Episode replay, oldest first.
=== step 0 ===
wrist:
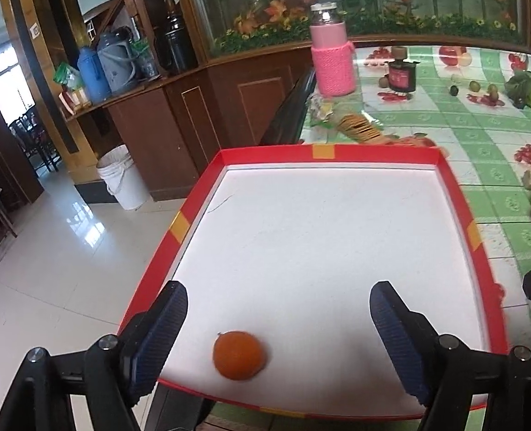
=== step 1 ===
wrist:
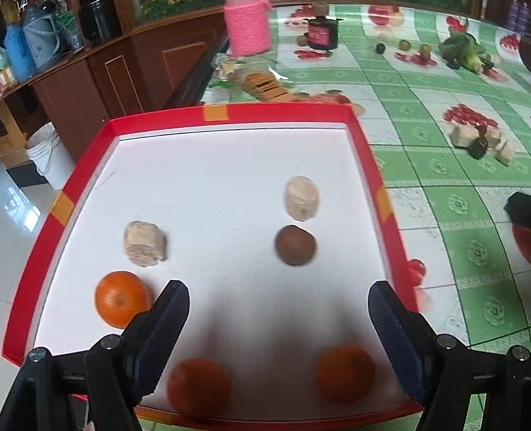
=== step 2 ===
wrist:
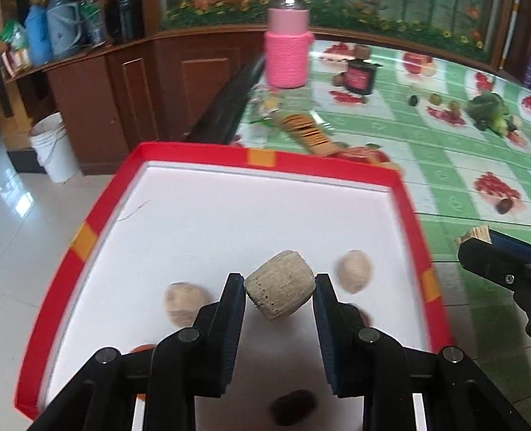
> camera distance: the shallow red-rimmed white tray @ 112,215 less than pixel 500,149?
Yep
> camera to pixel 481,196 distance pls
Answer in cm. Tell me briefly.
Around 27.4 cm.
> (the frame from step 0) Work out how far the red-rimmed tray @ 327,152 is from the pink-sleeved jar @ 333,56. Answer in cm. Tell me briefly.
Around 26.5 cm, point to point.
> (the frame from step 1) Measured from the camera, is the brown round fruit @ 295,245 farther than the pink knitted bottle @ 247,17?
Nope
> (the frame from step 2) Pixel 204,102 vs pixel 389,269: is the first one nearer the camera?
Nope
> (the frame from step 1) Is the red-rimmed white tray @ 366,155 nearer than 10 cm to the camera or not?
Nope
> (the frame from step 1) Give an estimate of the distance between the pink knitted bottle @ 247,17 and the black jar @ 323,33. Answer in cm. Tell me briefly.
About 13.9 cm, straight-line.
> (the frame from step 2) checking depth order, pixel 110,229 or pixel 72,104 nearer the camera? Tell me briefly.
Pixel 110,229, by the look of it.
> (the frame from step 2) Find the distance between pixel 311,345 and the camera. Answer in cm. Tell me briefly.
16.4 cm.
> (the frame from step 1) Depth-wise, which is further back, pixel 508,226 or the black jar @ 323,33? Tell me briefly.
Farther: the black jar @ 323,33
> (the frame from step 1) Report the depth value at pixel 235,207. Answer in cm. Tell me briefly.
Approximately 21.3 cm.
